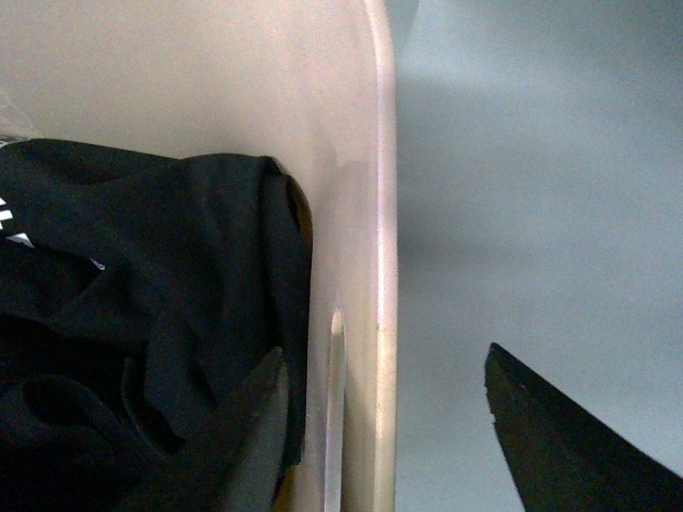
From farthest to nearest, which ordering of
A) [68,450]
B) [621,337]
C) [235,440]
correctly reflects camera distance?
[621,337]
[68,450]
[235,440]

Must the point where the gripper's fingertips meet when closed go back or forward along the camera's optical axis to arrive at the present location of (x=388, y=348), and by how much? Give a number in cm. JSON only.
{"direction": "back", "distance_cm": 3.0}

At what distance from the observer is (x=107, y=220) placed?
0.19 m

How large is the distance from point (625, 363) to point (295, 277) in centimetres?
25.4

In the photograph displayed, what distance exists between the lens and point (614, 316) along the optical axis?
299mm

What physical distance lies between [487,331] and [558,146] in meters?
0.14

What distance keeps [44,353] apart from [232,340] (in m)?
0.10

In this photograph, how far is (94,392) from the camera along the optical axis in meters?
0.21

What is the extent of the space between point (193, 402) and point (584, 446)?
0.17 metres

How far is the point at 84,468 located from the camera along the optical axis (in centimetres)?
20.9

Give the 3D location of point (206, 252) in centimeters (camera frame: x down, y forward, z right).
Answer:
(-0.4, 20.3, -6.5)

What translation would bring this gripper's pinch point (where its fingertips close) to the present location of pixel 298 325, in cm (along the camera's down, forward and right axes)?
(0.7, 9.3, -2.8)

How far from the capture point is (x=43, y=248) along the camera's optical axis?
222 mm

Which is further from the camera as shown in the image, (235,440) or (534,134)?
(534,134)

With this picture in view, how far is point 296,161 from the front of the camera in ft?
0.62

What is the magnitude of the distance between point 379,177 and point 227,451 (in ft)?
0.17

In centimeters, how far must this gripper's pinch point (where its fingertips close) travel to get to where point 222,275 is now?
12.1

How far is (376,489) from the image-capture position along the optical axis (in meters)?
0.07

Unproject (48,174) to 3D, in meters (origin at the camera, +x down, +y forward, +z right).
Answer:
(-0.040, 0.196, -0.136)

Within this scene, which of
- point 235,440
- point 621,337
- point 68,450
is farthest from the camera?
point 621,337

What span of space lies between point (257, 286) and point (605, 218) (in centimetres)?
25.7

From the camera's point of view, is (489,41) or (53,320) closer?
(53,320)

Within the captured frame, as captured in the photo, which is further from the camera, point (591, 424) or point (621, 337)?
point (621, 337)

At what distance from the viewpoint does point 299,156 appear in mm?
182

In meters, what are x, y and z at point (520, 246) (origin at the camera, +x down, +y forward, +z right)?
(-0.010, 0.295, 0.124)

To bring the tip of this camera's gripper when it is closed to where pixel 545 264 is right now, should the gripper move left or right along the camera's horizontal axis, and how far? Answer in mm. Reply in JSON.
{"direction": "right", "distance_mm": 135}

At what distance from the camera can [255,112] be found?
181 mm
